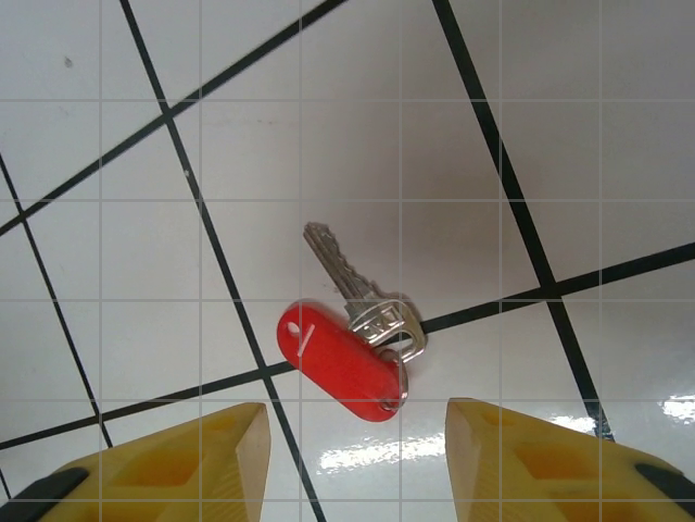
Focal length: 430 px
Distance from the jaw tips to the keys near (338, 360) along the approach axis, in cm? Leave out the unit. 4.2
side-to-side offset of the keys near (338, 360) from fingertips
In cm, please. left: 0.5
